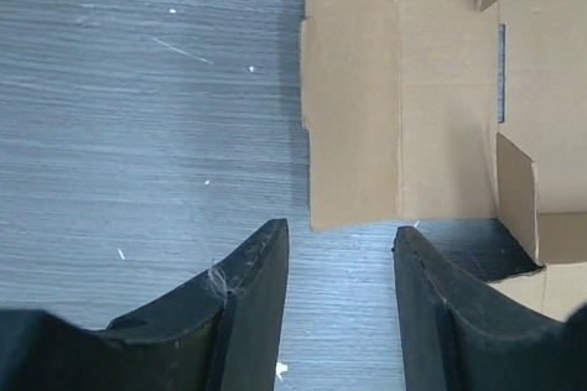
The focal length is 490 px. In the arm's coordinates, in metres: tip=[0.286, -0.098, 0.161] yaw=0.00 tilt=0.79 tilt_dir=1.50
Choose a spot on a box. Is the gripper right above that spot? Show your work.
Box: at (581, 12)
Where the gripper would land: (321, 182)
Gap right in the picture: about 0.159 m
Gap up in the picture: about 0.104 m
Picture right, in the arm's axes = (cos(yaw), sin(yaw)) = (cos(0.00), sin(0.00)) = (1.000, 0.000)
Picture up, in the arm's axes = (-sin(yaw), cos(yaw)) = (0.000, 1.000)
Move = gap right * picture right + gap up * picture up = 0.159 * (1.000, 0.000) + 0.104 * (0.000, 1.000) = (0.159, 0.104) m
New position = tip + move = (0.286, -0.098) + (0.159, 0.104) = (0.445, 0.006) m
Length of the move = sqrt(0.159^2 + 0.104^2) = 0.190 m
Lined up (within 0.02 m)? 0.190 >= 0.02, so no
